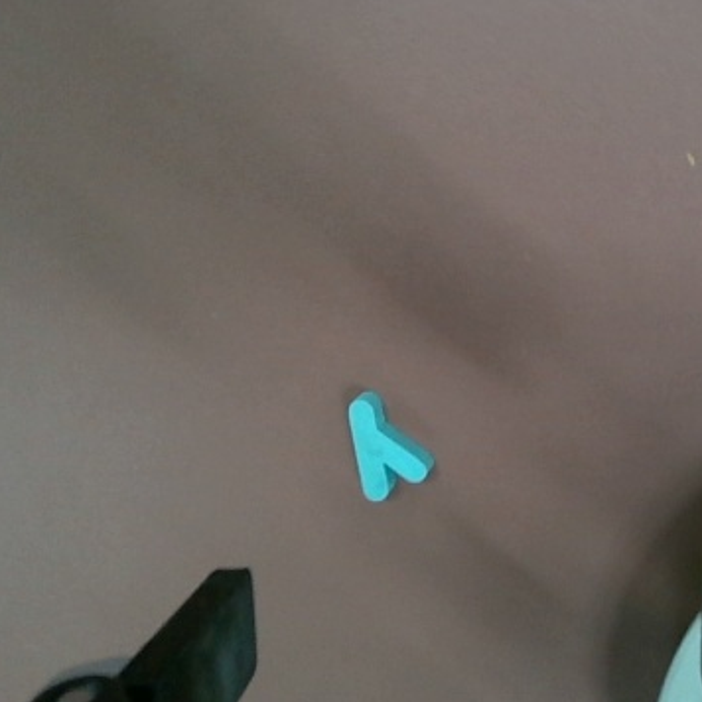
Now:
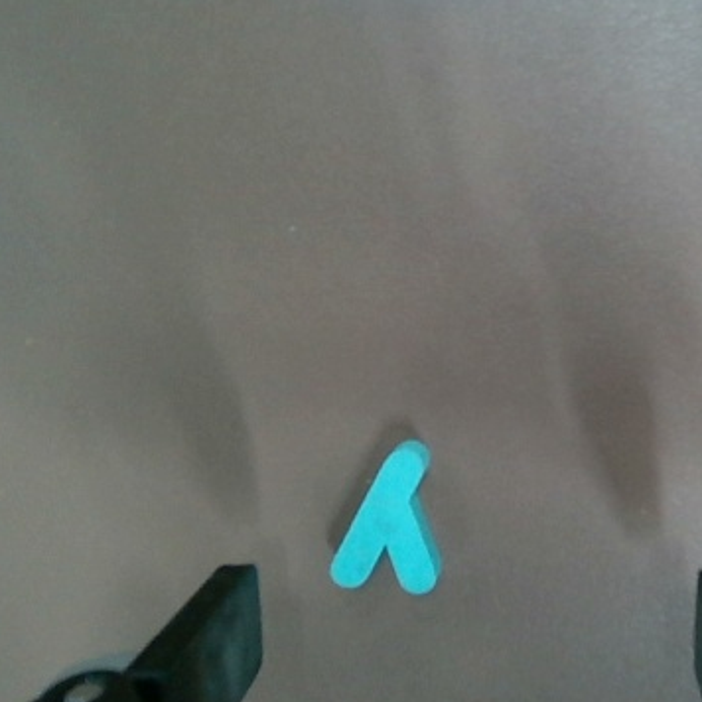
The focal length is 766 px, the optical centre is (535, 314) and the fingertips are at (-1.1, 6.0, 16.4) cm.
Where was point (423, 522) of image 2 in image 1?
[400, 438]
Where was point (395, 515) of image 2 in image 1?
[378, 443]
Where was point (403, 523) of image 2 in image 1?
[386, 446]
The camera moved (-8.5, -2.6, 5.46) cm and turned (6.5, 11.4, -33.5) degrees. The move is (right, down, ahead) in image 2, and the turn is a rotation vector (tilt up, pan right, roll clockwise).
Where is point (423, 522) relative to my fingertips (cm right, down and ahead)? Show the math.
In image 1: (400, 438)
Lens distortion: small
With the camera's turn undone = (400, 438) rotated by (-6.5, -11.4, 33.5) degrees = (162, 385)
Parallax in x = 162 - 423 = -261 px
Pixels from centre = 162 - 535 = -373 px
Depth = (focal length * move right - pixels from centre * move ahead) / parallax = (766 * (-8.5) - (-373) * 5.46) / (-261) = (-6511 - (-2036.58)) / (-261) = -4474.42 / (-261) = 17.1 cm
Right of the camera = (x - centre x) * depth / focal length = (423 - 535) * 17.1 / 766 = -2.5 cm
Down from the camera = (y - centre y) * depth / focal length = (522 - 314) * 17.1 / 766 = 4.6 cm
From the fingertips = (right, down, depth) - fingertips = (-2.5, 4.6, 17.1) - (-1.1, 6.0, 16.4) = (-1.4, -1.4, 0.7) cm
Is that point where the fingertips would close? maybe
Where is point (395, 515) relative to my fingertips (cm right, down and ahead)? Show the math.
In image 1: (378, 443)
Lens distortion: small
With the camera's turn undone = (378, 443) rotated by (-6.5, -11.4, 33.5) degrees = (137, 377)
Parallax in x = 137 - 395 = -258 px
Pixels from centre = 137 - 535 = -398 px
Depth = (focal length * move right - pixels from centre * move ahead) / parallax = (766 * (-8.5) - (-398) * 5.46) / (-258) = (-6511 - (-2173.08)) / (-258) = -4337.92 / (-258) = 16.8 cm
Right of the camera = (x - centre x) * depth / focal length = (395 - 535) * 16.8 / 766 = -3.1 cm
Down from the camera = (y - centre y) * depth / focal length = (515 - 314) * 16.8 / 766 = 4.4 cm
From the fingertips = (right, down, depth) - fingertips = (-3.1, 4.4, 16.8) - (-1.1, 6.0, 16.4) = (-2.0, -1.6, 0.4) cm
Is that point where the fingertips would close? maybe
